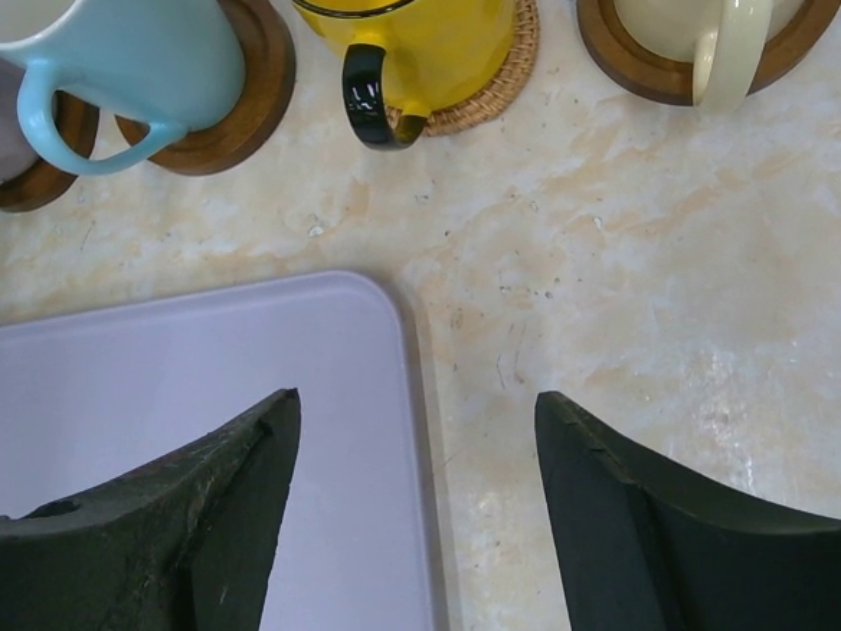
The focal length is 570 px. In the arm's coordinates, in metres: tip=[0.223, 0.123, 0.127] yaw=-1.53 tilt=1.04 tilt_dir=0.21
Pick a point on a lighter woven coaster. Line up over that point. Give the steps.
Lighter woven coaster: pixel (487, 104)
Going straight down, the gripper lands at: (489, 405)
Offset right in the picture ~ 0.003 m
Offset up in the picture ~ 0.140 m
Picture right, in the arm's axes = (cos(yaw), sin(yaw)) = (cos(-1.53), sin(-1.53)) = (0.041, -0.999)
Picture up, in the arm's axes = (-sin(yaw), cos(yaw)) = (0.999, 0.041)
Move = offset right * picture right + offset up * picture up = 0.003 * (0.041, -0.999) + 0.140 * (0.999, 0.041) = (0.140, 0.003) m
Target = tip + move = (0.223, 0.123) + (0.140, 0.003) = (0.363, 0.126) m
Length of the move = sqrt(0.140**2 + 0.003**2) = 0.140 m
Already lined up (within 0.02 m)? 0.140 >= 0.02, so no
